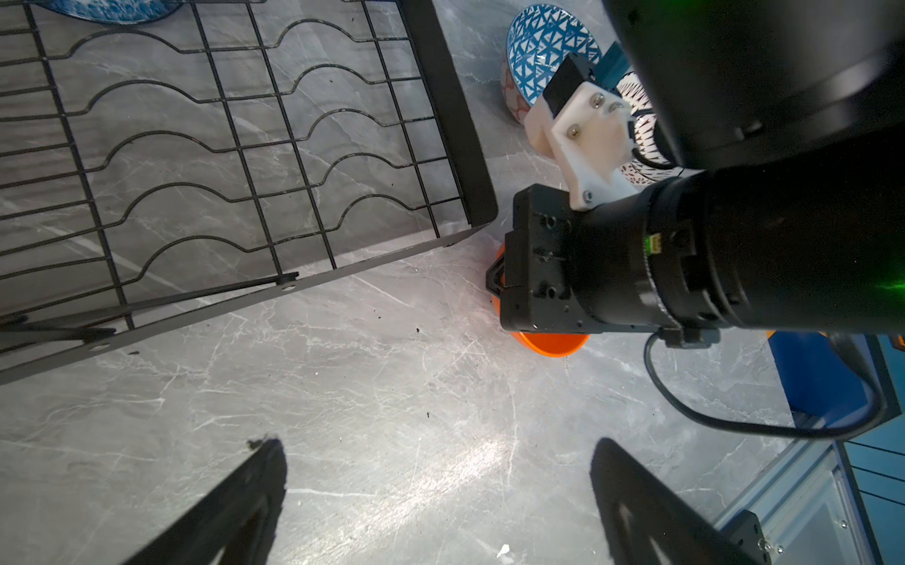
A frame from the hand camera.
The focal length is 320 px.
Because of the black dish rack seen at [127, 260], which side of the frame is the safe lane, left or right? right
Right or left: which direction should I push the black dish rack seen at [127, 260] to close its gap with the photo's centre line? right
